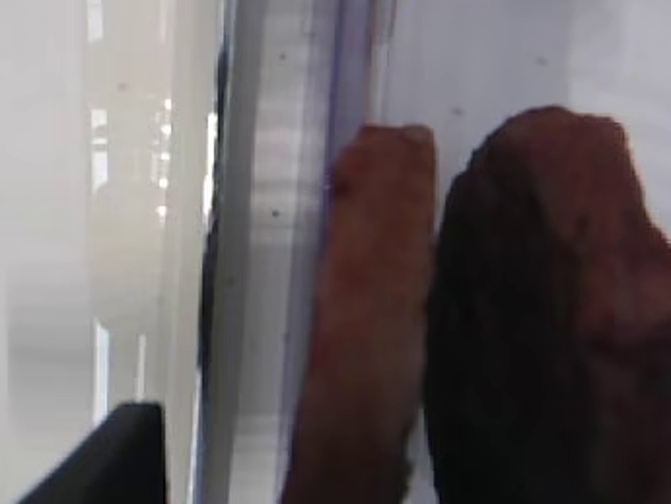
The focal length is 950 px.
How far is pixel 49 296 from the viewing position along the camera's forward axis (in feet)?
0.622

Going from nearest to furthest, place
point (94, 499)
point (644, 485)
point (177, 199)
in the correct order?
point (94, 499) → point (644, 485) → point (177, 199)

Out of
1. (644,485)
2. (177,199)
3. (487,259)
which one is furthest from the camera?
(177,199)

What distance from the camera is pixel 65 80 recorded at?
0.601ft

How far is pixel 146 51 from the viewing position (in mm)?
185

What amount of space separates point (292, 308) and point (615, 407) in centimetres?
8.9

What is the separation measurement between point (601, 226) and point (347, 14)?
84 millimetres

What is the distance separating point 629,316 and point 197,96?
0.330 feet

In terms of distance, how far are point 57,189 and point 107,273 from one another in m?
0.019

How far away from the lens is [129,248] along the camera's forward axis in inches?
7.50

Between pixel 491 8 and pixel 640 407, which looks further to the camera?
pixel 491 8

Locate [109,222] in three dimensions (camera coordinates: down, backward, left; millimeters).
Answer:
(-6, -189, 45)

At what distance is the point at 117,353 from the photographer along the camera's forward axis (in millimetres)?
194

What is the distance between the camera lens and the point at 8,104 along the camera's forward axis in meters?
0.182

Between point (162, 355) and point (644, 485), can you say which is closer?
point (644, 485)

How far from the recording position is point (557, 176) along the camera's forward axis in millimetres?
132

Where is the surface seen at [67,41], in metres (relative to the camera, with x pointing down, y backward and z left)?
(-0.040, -0.182, 0.052)

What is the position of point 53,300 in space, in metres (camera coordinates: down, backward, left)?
(0.010, -0.190, 0.057)

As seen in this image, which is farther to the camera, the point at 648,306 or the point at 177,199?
the point at 177,199

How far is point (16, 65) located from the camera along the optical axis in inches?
7.14

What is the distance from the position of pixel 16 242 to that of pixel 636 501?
0.412 feet

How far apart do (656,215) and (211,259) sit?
95mm

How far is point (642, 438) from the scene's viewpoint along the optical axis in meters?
0.119
